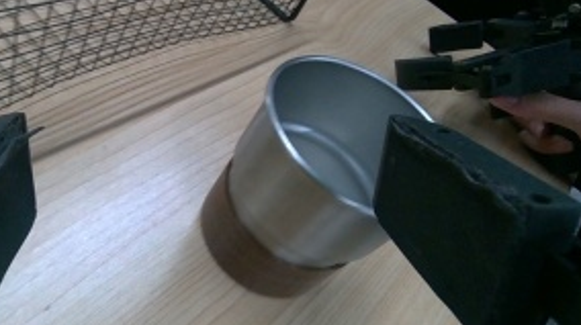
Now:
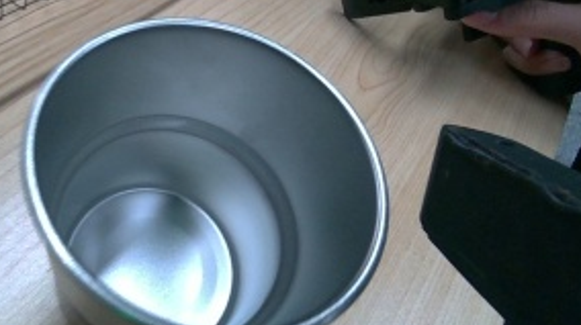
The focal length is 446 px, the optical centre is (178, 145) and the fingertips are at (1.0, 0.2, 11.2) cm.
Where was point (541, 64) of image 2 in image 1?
[550, 145]
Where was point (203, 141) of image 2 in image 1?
[321, 143]
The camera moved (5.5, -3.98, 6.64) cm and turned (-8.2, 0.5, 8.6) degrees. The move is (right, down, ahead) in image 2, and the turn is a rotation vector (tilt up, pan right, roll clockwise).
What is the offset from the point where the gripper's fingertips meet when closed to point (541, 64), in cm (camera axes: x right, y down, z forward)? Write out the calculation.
In image 1: (550, 145)
Lens distortion: small
With the camera's turn undone = (550, 145) rotated by (8.2, -0.5, -8.6) degrees = (542, 25)
Parallax in y = 25 - 64 = -39 px
Pixels from centre = 25 - 145 = -120 px
Depth = (focal length * move down - pixels from centre * move ahead) / parallax = (446 * (-3.98) - (-120) * 6.64) / (-39) = (-1775.08 - (-796.8)) / (-39) = -978.28 / (-39) = 25.1 cm
Right of the camera ≈ 20.7 cm
Down from the camera ≈ -4.7 cm
Offset = (right, down, depth) - fingertips = (20.7, -4.7, 25.1) - (1.0, 0.2, 11.2) = (19.7, -4.9, 13.9) cm
Between the fingers? no
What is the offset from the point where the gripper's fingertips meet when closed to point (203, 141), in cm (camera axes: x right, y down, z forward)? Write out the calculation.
In image 1: (321, 143)
Lens distortion: small
With the camera's turn undone = (321, 143) rotated by (8.2, -0.5, -8.6) degrees = (312, 58)
Parallax in x = 312 - 203 = 109 px
Pixels from centre = 312 - 178 = 134 px
Depth = (focal length * move right - pixels from centre * move ahead) / parallax = (446 * 5.5 - 134 * 6.64) / 109 = (2453 - 889.76) / 109 = 1563.24 / 109 = 14.3 cm
Right of the camera = (x - centre x) * depth / focal length = (203 - 178) * 14.3 / 446 = 0.8 cm
Down from the camera = (y - centre y) * depth / focal length = (141 - 145) * 14.3 / 446 = -0.1 cm
Offset = (right, down, depth) - fingertips = (0.8, -0.1, 14.3) - (1.0, 0.2, 11.2) = (-0.2, -0.3, 3.1) cm
Between the fingers? no
